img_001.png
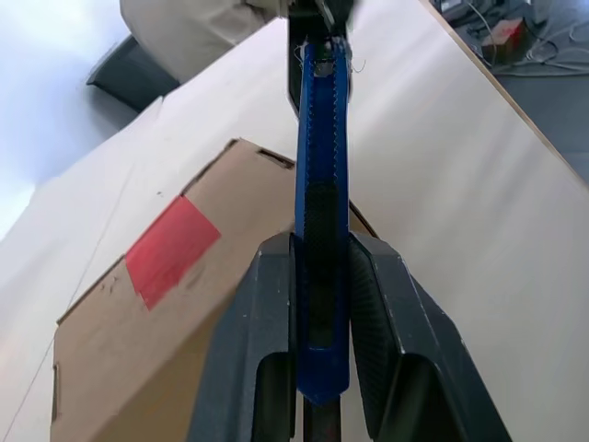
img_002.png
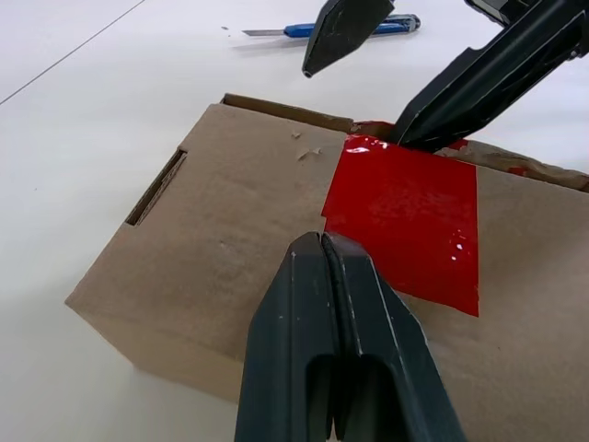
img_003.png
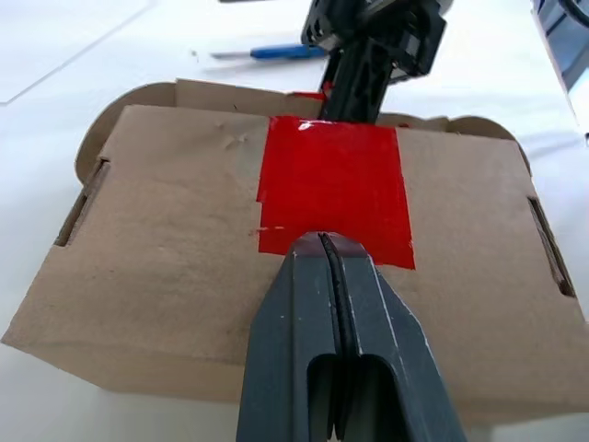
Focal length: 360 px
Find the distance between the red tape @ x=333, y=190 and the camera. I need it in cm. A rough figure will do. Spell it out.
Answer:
twelve centimetres
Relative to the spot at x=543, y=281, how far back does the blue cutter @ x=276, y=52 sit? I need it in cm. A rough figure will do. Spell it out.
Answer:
twenty-one centimetres
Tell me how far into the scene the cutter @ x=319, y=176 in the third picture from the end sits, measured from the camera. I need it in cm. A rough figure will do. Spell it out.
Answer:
ten centimetres
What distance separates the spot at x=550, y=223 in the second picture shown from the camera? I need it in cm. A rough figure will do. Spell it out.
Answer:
eleven centimetres
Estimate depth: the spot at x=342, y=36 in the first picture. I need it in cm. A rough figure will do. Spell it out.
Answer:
thirteen centimetres
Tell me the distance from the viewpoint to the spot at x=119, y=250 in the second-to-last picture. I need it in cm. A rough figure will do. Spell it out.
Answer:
ten centimetres
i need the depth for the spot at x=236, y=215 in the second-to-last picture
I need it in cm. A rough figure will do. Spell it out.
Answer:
eleven centimetres
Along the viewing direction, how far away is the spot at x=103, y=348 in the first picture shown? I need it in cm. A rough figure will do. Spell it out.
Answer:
sixteen centimetres
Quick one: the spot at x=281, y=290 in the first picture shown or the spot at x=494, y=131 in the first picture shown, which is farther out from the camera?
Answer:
the spot at x=494, y=131 in the first picture shown
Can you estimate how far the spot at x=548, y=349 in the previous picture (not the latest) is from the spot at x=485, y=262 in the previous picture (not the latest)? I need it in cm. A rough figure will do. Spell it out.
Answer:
three centimetres
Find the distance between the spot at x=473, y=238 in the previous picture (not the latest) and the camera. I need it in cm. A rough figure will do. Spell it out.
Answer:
eleven centimetres
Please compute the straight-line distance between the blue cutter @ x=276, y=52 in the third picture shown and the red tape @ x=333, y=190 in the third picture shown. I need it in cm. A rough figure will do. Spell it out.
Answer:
twenty-four centimetres
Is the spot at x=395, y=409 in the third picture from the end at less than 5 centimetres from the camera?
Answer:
no
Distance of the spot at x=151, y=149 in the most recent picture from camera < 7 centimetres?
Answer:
no
